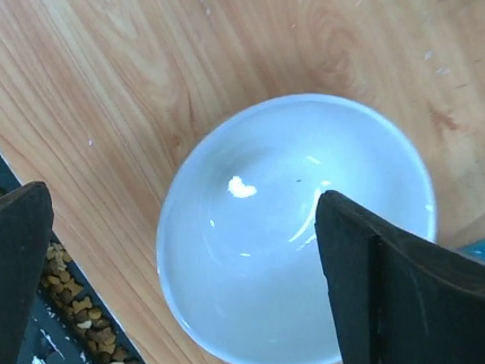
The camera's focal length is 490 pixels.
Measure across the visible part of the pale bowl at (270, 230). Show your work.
Actual size: about 11.3 cm
Opposite edges: (196, 343), (378, 114)
Size in the image = sqrt((378 - 196)^2 + (343 - 114)^2) = 293 px
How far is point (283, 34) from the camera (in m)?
0.239
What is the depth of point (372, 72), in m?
0.250
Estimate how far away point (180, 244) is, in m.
0.203
